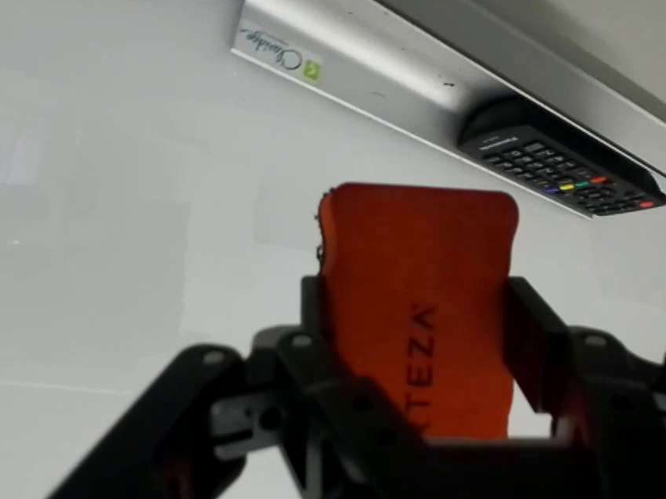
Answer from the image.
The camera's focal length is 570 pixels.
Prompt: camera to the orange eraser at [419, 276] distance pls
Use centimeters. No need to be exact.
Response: 16 centimeters

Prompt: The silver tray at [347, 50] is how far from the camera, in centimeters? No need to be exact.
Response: 30 centimeters

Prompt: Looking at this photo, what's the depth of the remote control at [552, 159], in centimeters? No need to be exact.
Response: 35 centimeters

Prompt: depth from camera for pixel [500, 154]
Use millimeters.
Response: 350 millimeters

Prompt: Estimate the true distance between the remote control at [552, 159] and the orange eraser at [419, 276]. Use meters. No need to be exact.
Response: 0.22 meters

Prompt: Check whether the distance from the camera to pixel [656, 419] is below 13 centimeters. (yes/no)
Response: yes

